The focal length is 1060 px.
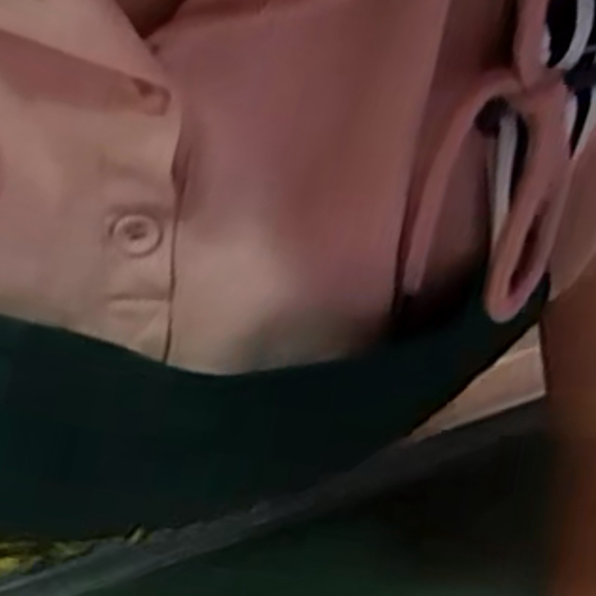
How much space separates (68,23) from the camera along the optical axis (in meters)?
0.202

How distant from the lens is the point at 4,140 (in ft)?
0.766

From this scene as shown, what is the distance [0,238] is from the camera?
0.243 meters

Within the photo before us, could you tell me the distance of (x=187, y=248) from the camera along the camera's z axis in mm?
260

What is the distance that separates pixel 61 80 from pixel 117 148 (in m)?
0.019

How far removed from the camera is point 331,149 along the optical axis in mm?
248

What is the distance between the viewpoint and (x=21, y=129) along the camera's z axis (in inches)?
9.13

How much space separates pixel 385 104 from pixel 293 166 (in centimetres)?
2.6

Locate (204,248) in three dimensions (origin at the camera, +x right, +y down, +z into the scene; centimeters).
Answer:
(-2.3, -1.2, 26.0)

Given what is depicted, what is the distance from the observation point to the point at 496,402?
0.463 m

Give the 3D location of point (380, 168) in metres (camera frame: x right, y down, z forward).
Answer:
(0.019, -0.030, 0.248)

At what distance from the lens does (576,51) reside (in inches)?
9.71

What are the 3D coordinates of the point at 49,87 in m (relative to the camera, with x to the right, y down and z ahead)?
(-0.053, -0.045, 0.225)

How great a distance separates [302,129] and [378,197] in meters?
0.024

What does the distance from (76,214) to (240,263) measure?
0.141 ft

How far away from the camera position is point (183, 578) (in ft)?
1.516

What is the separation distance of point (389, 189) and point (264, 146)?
31 millimetres
